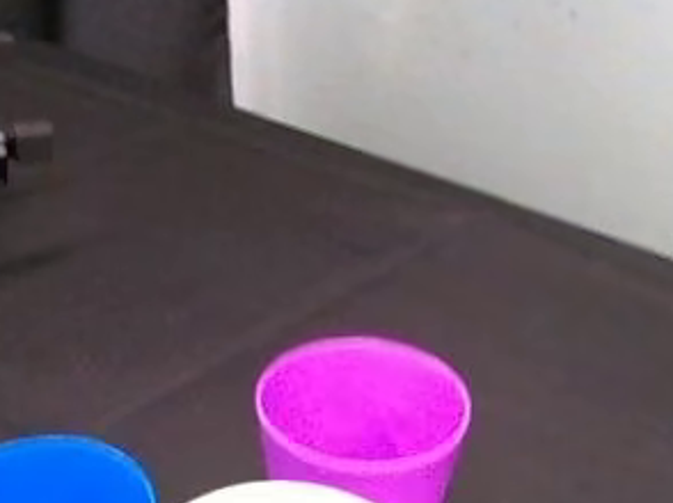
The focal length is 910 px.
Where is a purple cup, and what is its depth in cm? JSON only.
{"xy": [365, 414], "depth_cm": 31.3}
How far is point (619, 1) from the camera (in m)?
0.72
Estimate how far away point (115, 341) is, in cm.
44.8
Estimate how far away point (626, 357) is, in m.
0.43
